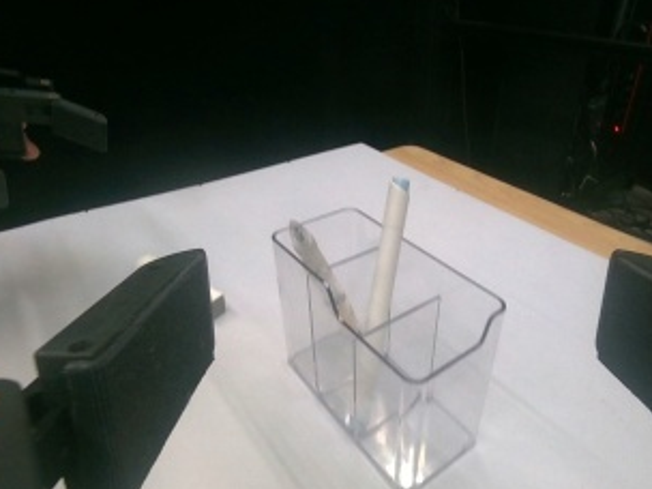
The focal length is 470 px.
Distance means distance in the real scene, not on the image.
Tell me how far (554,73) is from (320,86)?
0.799 meters

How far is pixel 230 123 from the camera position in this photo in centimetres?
100.8

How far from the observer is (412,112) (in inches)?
53.80

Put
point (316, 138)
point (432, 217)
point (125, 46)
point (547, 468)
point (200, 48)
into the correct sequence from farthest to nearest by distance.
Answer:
1. point (316, 138)
2. point (200, 48)
3. point (125, 46)
4. point (432, 217)
5. point (547, 468)

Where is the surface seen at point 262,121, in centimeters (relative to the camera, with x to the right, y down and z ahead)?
(-14.1, -27.8, 105.9)

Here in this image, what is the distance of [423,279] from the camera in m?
0.257

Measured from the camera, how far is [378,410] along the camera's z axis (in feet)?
0.737

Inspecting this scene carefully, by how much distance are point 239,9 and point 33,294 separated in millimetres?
735

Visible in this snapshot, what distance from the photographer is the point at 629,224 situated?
1.727 meters

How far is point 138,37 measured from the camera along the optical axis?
2.745 ft

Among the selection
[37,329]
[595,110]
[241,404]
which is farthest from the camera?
[595,110]

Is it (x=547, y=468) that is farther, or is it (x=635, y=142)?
(x=635, y=142)

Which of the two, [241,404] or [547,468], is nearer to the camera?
[547,468]

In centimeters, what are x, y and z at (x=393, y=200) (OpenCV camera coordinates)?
(3.8, -2.4, 25.6)

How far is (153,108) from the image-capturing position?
89.7 centimetres

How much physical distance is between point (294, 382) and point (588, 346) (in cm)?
21.0

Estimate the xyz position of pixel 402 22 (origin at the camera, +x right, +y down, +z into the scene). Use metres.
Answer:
(0.203, -0.589, 1.219)

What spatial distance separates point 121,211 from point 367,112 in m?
0.870

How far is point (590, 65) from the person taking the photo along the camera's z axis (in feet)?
5.114

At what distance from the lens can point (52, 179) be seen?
2.844ft

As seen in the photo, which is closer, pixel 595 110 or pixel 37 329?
pixel 37 329

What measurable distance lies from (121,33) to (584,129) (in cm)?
151.6

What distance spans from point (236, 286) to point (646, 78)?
6.156 ft
